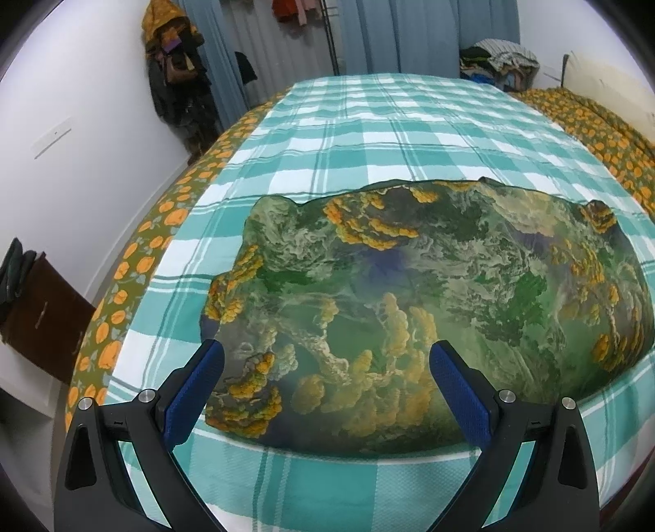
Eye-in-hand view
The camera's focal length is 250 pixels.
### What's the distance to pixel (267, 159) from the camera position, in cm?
It's about 52 centimetres away.

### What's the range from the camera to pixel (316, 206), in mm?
It's about 279 millimetres away.

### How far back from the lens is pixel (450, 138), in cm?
49 centimetres, roughly.

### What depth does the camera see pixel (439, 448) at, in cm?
I'd estimate 15 centimetres.

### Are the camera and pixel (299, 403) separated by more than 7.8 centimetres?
yes

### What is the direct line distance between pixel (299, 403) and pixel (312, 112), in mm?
847 millimetres or so.

